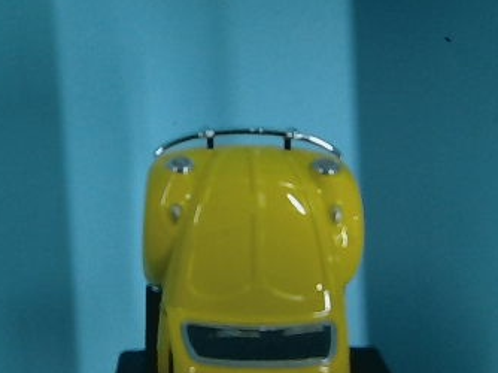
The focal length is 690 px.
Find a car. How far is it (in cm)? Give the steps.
Position in the image: (254, 288)
Endpoints: (158, 313), (346, 313)
Span in pixels = 346 - 158 = 188 px
Actual span ~ 3.7 cm
Depth = focal length * actual span / span in pixels = 690 * 3.7 / 188 = 13.6 cm
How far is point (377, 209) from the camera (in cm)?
22.5
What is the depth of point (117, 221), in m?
0.222
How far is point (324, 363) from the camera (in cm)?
12.9
